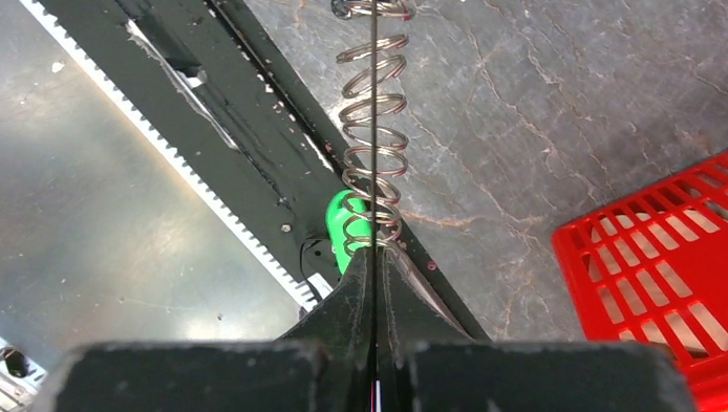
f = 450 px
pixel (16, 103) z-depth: 42 centimetres
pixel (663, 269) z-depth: 32 centimetres
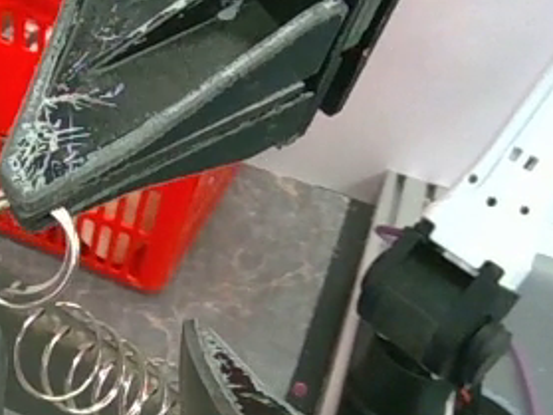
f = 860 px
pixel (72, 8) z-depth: 19 centimetres
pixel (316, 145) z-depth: 86 centimetres
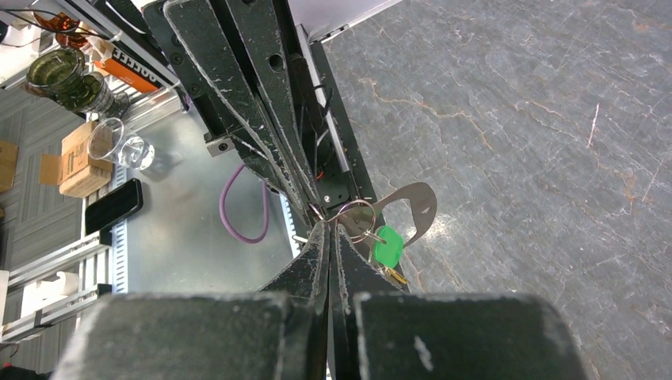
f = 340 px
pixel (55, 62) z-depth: 72 centimetres
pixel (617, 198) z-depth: 42 centimetres
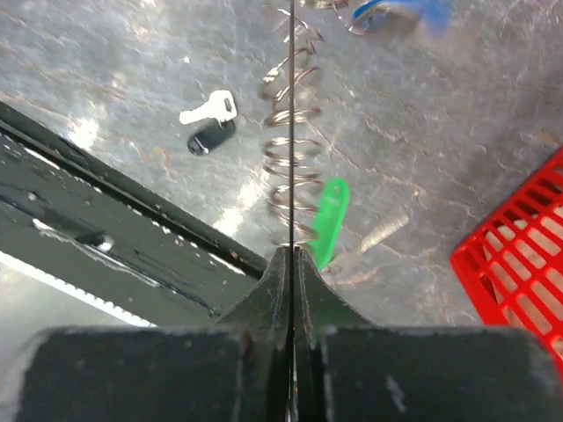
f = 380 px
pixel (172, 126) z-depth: 35 centimetres
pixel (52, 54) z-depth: 33 centimetres
